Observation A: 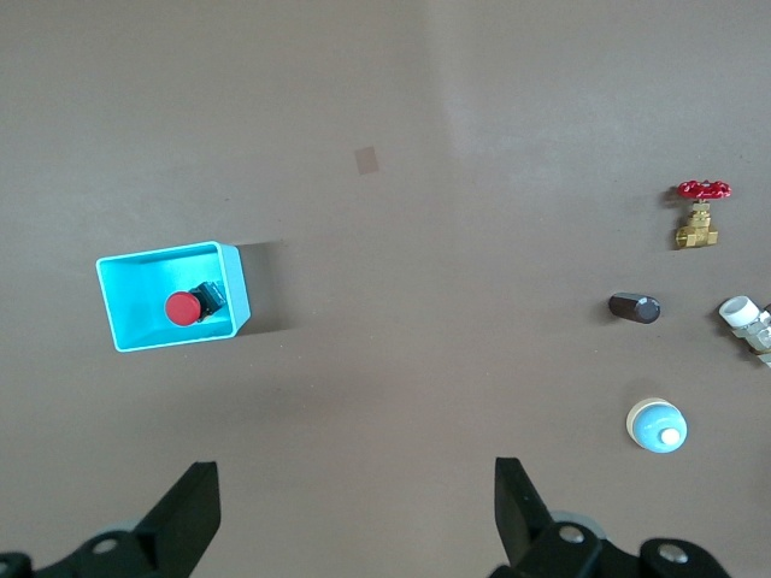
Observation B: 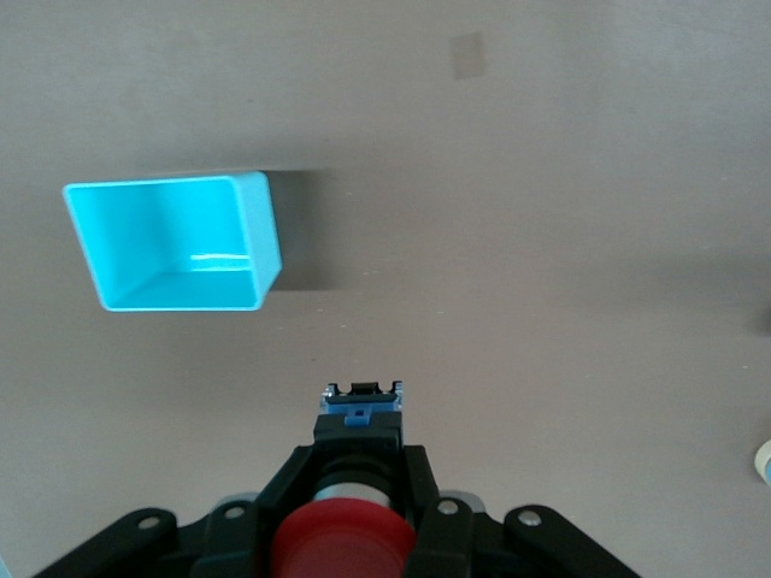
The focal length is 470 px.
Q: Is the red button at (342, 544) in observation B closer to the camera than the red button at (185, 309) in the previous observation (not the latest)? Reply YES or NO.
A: YES.
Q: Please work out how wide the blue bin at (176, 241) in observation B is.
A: Approximately 15.5 cm.
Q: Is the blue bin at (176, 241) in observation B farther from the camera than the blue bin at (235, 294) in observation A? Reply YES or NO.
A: NO.
